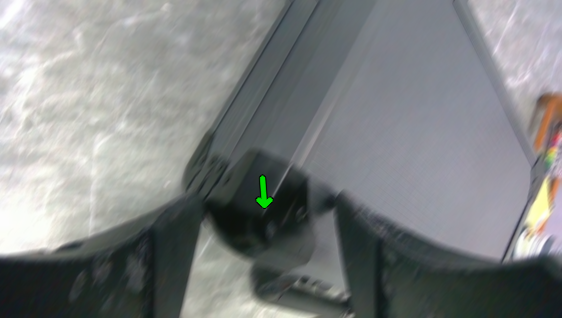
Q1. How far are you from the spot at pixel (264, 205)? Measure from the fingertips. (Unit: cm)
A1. About 2.5 cm.

